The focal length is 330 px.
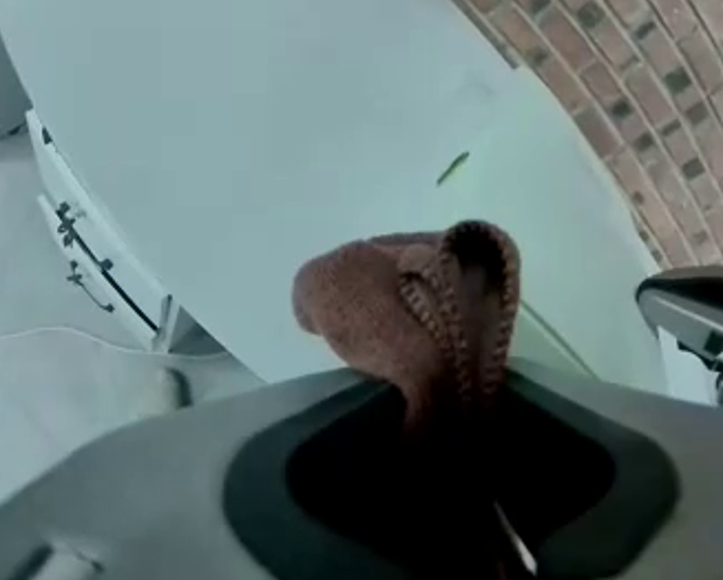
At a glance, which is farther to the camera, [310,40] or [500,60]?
[500,60]

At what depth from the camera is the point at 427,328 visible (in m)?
0.091

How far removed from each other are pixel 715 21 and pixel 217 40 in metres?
0.702

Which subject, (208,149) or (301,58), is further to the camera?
(301,58)

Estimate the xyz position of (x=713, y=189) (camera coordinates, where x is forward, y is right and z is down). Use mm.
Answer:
(418, 700, -160)

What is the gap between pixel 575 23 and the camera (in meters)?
0.356

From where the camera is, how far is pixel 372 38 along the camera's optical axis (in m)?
0.247

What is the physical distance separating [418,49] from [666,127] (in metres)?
0.512

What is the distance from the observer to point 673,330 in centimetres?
19.1

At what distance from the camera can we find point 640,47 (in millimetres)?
327

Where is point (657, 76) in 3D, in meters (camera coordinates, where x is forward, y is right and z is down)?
(0.343, 0.499, -0.344)

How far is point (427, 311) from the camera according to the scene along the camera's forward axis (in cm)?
9.1

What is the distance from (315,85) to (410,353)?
0.184 meters

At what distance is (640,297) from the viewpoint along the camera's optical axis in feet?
0.698

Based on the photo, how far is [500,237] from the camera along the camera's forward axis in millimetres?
89

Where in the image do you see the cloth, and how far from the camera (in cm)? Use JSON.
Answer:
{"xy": [410, 302], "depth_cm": 9.2}

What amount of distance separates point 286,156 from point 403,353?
0.125 m

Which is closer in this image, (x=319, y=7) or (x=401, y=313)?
(x=401, y=313)
